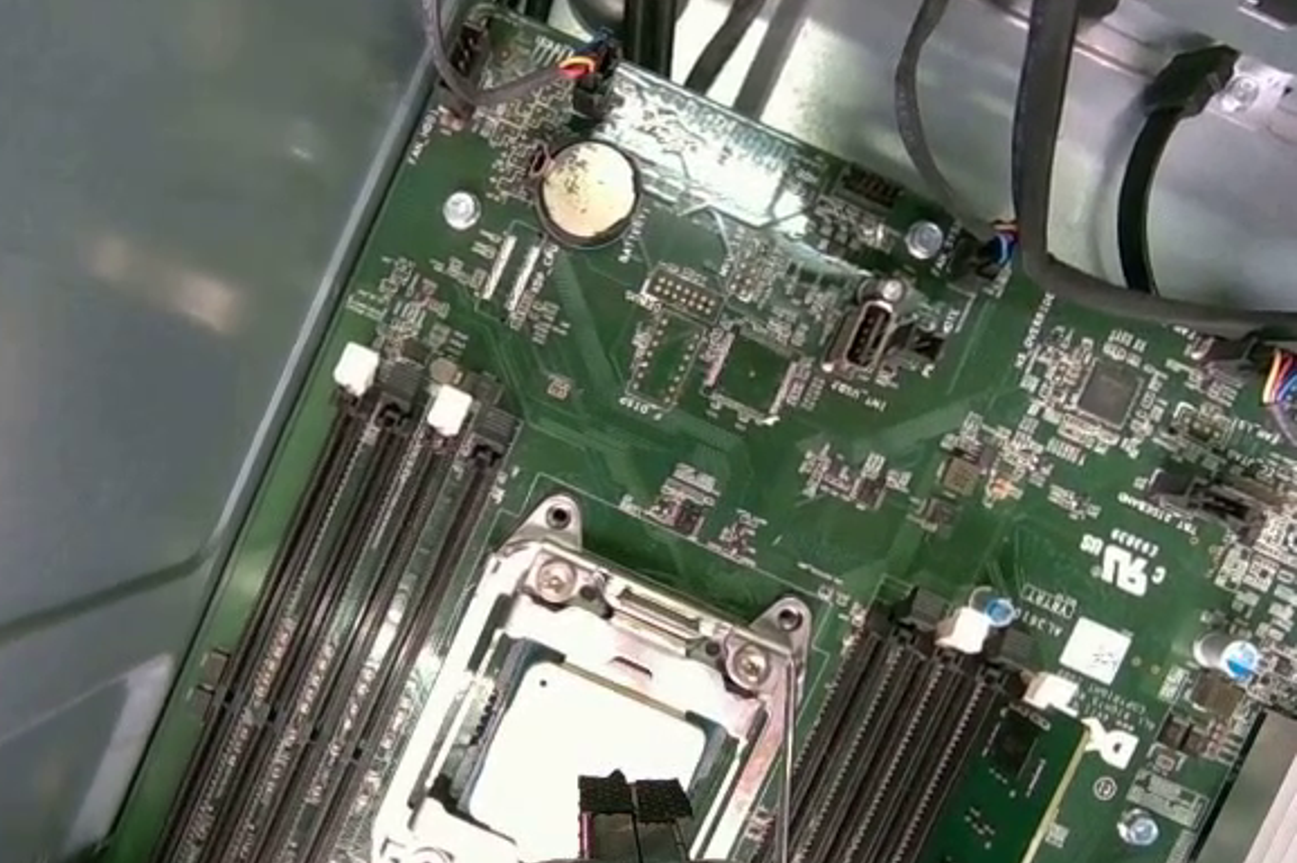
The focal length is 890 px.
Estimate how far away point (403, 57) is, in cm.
17.5
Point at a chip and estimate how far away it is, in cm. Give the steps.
Pixel: (1109, 394)
Endpoints: (1096, 419), (1123, 365)
Size in pixels = √((1123 - 1096)² + (419 - 365)²) = 60 px
Actual size ≈ 1.3 cm
Depth = focal length × actual size / size in pixels = 890 × 1.3 / 60 = 19.3 cm
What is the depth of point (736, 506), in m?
0.196
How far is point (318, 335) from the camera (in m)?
0.192
